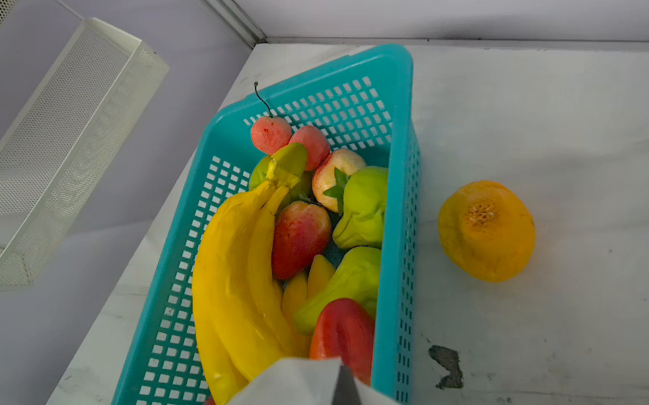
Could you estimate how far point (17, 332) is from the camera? Approx. 61.6 cm
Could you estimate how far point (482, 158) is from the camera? Approx. 34.0 cm
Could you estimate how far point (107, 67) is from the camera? Approx. 52.6 cm
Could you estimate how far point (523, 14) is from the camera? Approx. 35.5 cm
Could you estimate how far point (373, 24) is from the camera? Approx. 49.8 cm
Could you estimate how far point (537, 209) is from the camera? Approx. 29.9 cm
